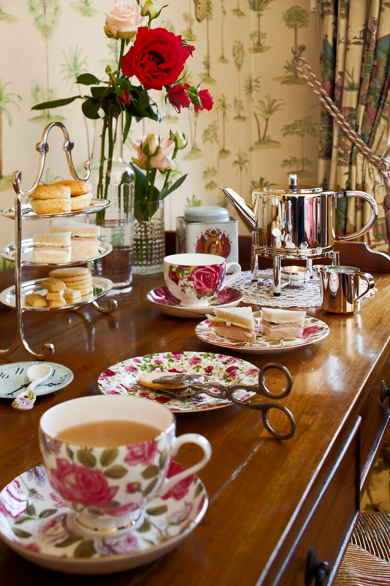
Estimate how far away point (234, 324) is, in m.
0.849
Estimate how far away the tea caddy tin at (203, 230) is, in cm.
133.4
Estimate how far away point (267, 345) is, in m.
0.830
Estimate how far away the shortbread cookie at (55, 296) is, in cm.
91.0
